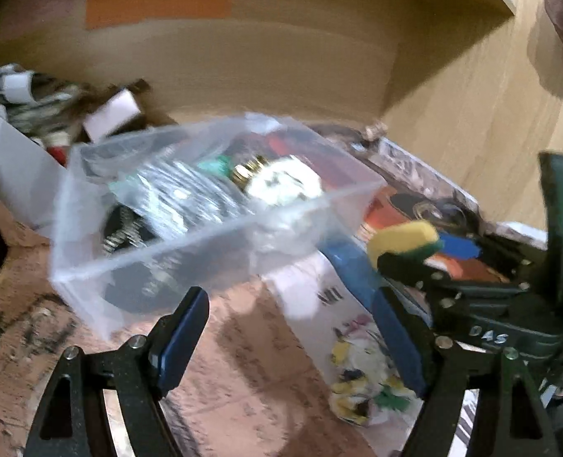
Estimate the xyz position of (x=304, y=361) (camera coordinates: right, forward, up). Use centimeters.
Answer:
(1.5, 15.4, -9.0)

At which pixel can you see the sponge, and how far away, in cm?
(404, 239), 17.5 cm

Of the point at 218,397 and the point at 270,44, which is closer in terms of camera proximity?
the point at 218,397

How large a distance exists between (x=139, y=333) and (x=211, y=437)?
8.9 centimetres

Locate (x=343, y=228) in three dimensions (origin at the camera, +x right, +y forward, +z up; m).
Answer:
(0.058, 0.234, 0.000)

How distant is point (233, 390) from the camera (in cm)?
13.3

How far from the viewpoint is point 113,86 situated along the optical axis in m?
0.233

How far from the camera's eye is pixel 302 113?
0.406 meters

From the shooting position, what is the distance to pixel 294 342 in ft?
0.541

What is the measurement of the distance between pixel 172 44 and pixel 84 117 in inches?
5.94

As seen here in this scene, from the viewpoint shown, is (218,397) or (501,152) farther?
(501,152)

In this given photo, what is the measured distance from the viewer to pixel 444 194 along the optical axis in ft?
1.155

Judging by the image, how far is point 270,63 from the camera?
0.327 m

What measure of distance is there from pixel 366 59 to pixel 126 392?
50.3 cm

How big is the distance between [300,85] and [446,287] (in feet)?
1.215

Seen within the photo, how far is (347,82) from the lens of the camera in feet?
1.269

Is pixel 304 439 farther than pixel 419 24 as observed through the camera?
No

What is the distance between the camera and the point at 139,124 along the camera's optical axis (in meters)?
0.276

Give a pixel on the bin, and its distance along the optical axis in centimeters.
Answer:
(190, 246), 13.2 centimeters
